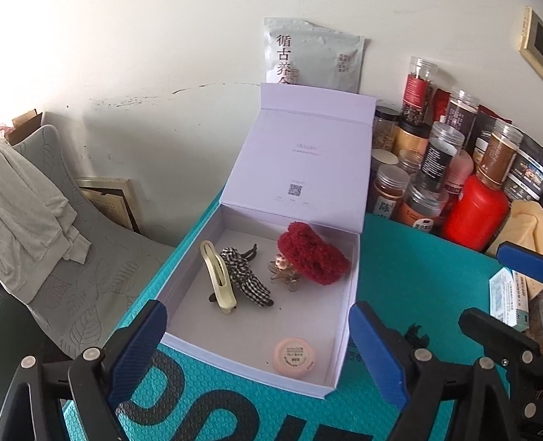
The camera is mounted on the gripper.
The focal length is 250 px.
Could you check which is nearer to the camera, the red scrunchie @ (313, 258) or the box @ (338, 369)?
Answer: The box.
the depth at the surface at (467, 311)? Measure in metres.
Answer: Roughly 0.098 metres.
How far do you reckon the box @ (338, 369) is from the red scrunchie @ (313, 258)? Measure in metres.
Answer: Roughly 0.140 metres.
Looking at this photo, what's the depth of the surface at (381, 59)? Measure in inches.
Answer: Roughly 16.2 inches.
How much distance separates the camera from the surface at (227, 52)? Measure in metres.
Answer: Roughly 0.458 metres.
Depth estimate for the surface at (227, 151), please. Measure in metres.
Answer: Roughly 0.630 metres.
